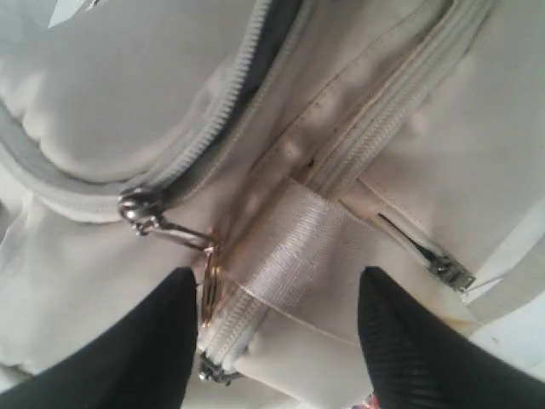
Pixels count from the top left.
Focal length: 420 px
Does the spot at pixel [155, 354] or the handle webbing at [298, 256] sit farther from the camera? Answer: handle webbing at [298, 256]
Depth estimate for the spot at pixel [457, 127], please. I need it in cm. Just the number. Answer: 14.7
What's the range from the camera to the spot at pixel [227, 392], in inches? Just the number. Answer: 6.3
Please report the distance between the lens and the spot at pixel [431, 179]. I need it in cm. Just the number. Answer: 15.2
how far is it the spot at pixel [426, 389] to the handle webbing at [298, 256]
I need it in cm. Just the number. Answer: 6.7
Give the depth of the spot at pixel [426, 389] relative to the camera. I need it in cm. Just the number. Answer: 7.1
